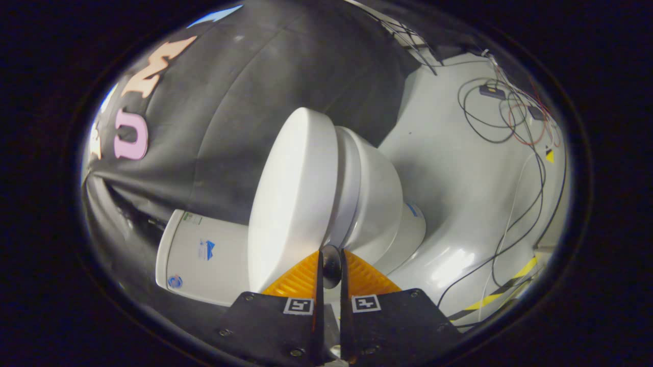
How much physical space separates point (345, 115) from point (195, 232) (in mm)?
722

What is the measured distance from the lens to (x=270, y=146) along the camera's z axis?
2.019ft

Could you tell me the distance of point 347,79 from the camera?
49.7 cm

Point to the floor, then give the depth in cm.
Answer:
(459, 178), 44.4 cm

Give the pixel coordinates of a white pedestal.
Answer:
(410, 229)

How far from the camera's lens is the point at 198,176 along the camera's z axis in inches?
23.23

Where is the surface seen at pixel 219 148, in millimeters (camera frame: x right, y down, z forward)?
(-449, -193, 549)

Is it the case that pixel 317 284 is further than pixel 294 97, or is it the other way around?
pixel 294 97

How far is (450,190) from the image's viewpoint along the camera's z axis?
0.46 m

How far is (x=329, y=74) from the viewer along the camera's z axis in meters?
0.47

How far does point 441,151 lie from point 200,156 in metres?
0.97

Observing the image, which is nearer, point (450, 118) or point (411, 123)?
point (450, 118)

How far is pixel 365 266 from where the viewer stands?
108 mm

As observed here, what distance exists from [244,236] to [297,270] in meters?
0.47

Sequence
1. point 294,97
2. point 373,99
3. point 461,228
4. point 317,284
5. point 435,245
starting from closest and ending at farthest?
point 317,284
point 461,228
point 435,245
point 294,97
point 373,99

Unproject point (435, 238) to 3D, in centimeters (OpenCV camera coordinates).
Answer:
(34.4, 18.4, 45.2)

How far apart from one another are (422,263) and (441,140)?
52.0cm

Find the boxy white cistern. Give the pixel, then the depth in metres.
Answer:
[204, 255], 0.336 metres

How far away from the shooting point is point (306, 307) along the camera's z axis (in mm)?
60

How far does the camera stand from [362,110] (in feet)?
1.98

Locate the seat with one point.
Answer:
(346, 178)

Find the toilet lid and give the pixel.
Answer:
[291,198]
